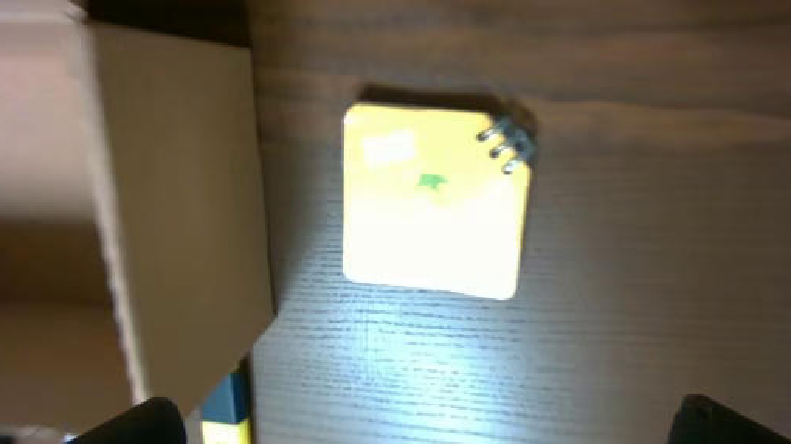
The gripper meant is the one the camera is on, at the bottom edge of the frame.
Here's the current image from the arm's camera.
Q1. Tell me whether the box at (59, 129) is left or right of the end effector.
A1. Left.

Q2. What is the fingertip distance to the yellow spiral-bound notepad at (435, 160)?
A2. 14.2 centimetres.

Q3. Given the gripper's current pointing direction, how far ahead of the fingertips is the box at (59, 129)?
A3. 17.2 centimetres.

